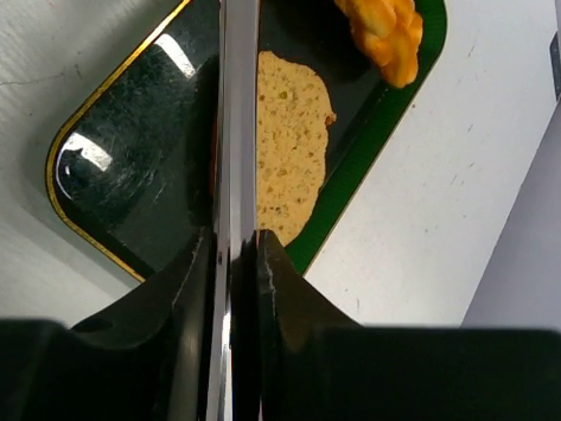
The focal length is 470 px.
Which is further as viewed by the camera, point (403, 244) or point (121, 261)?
point (403, 244)

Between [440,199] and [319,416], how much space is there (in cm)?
49.0

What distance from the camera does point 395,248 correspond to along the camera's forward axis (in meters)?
0.445

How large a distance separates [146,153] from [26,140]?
57mm

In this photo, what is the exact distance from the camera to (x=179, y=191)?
25.0cm

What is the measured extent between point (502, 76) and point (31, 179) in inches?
20.75

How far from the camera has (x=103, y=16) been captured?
0.204 m

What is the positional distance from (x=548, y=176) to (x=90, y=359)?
791 millimetres

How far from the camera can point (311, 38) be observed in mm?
300

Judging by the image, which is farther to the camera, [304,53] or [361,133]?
[361,133]

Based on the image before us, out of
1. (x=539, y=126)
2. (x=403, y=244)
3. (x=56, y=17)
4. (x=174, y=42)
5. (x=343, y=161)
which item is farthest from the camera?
(x=539, y=126)

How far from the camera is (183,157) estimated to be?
0.814 ft

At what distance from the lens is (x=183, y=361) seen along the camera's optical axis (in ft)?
0.263

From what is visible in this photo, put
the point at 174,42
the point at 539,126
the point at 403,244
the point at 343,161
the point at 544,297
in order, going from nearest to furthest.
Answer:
the point at 174,42, the point at 343,161, the point at 403,244, the point at 544,297, the point at 539,126

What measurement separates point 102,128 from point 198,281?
140mm

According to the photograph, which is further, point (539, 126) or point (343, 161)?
point (539, 126)

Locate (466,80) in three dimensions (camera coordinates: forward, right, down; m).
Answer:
(0.483, 0.192, -0.135)

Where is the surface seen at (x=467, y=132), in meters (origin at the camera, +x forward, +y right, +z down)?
(0.508, 0.202, -0.085)

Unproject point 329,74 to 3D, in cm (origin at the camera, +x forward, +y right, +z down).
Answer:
(32.0, 3.4, -9.5)

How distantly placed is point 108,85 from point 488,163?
0.495m

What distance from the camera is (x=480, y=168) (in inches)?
21.84

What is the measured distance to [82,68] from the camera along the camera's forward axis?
0.664ft

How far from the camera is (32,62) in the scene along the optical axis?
18.7cm
